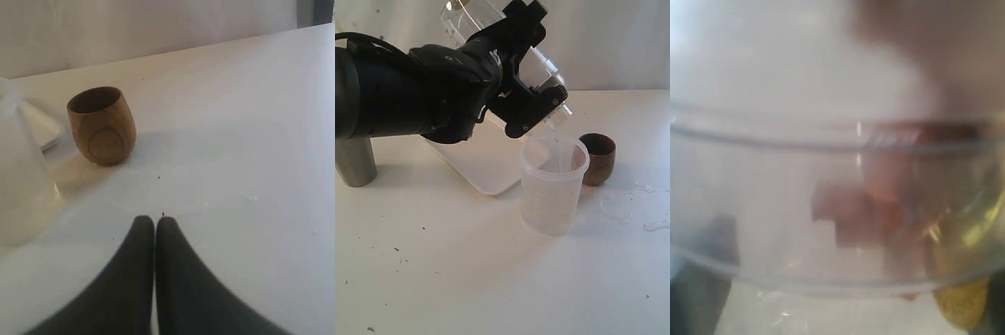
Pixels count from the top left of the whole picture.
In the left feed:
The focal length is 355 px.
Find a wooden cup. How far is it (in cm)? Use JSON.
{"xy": [102, 126], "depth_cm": 42.4}
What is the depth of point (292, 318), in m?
0.262
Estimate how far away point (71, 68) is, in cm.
81.2
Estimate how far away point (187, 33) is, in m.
0.752
